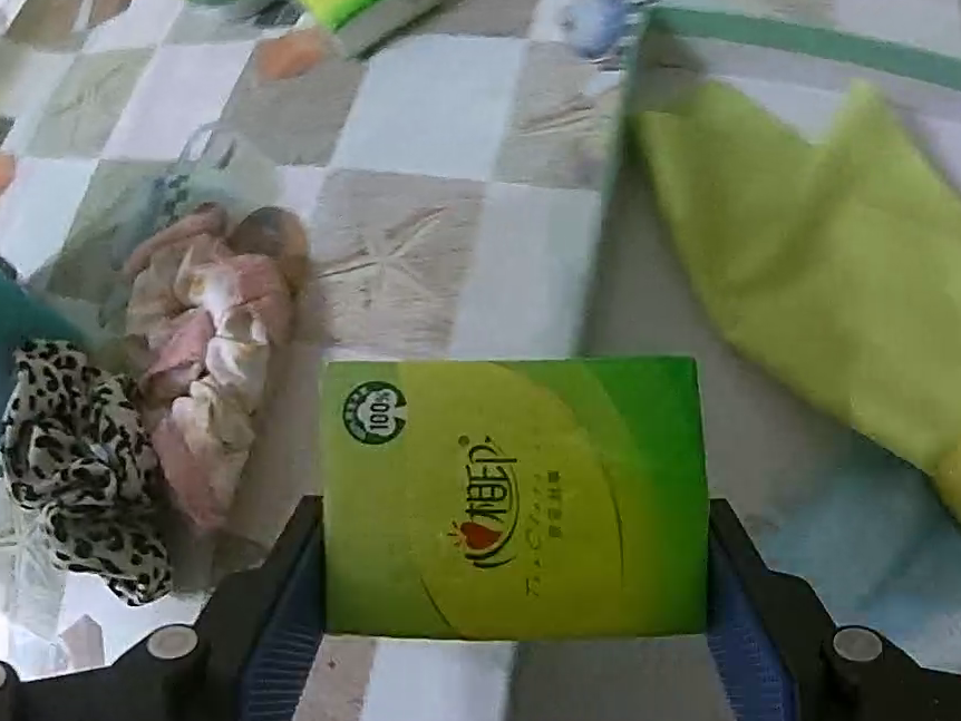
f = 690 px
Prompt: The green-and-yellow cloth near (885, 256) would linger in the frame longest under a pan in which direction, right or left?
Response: Right.

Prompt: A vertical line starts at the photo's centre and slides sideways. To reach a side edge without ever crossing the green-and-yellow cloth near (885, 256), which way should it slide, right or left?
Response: Left.

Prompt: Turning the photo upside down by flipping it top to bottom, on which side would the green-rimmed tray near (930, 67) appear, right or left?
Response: Right.

